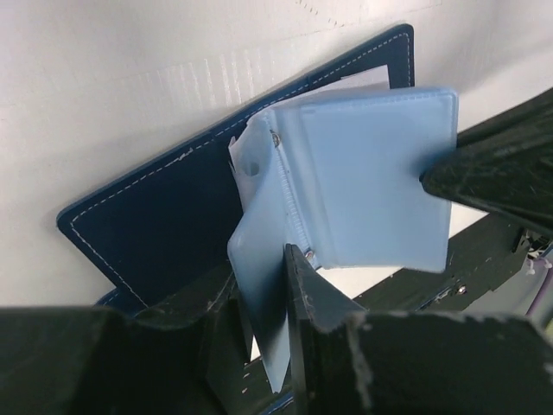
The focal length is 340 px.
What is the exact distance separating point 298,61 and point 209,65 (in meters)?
0.04

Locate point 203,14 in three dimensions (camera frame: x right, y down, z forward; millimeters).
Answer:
(-24, -62, 105)

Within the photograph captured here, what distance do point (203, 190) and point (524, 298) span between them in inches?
20.42

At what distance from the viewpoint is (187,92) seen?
0.11 metres

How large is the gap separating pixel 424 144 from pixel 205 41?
0.277ft

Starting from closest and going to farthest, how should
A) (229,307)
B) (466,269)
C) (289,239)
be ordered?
(229,307) → (289,239) → (466,269)

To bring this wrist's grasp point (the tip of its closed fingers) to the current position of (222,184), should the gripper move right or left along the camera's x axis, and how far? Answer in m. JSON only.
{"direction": "left", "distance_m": 0.018}

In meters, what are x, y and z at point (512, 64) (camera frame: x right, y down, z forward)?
(0.142, -0.089, 0.204)

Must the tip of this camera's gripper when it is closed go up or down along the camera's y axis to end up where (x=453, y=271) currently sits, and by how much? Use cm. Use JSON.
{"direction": "down", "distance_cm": 3.8}

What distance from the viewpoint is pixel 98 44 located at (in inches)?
3.74

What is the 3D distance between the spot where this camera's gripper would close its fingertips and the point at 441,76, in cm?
12.7

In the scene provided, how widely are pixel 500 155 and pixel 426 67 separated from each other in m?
0.08

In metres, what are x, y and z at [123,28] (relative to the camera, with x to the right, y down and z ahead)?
(-0.045, -0.052, 0.096)

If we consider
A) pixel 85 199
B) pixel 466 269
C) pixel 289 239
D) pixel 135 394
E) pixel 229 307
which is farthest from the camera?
pixel 466 269

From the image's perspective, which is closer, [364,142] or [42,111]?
[42,111]

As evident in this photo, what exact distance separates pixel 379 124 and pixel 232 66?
0.06 m

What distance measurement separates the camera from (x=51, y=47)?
90 mm

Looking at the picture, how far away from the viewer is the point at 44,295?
120mm

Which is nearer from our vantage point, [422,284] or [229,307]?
[229,307]

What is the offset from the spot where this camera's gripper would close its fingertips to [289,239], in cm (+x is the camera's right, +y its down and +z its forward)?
(0.8, -0.4, -0.8)

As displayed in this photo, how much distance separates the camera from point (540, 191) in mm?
116

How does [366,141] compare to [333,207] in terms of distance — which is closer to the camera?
[366,141]

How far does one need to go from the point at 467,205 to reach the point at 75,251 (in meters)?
0.14

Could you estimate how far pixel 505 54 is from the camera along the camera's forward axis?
0.20 m

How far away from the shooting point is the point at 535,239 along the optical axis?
37.8 cm

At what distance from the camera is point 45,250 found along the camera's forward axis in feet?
0.37

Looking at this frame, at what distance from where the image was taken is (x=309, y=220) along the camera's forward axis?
0.496 ft
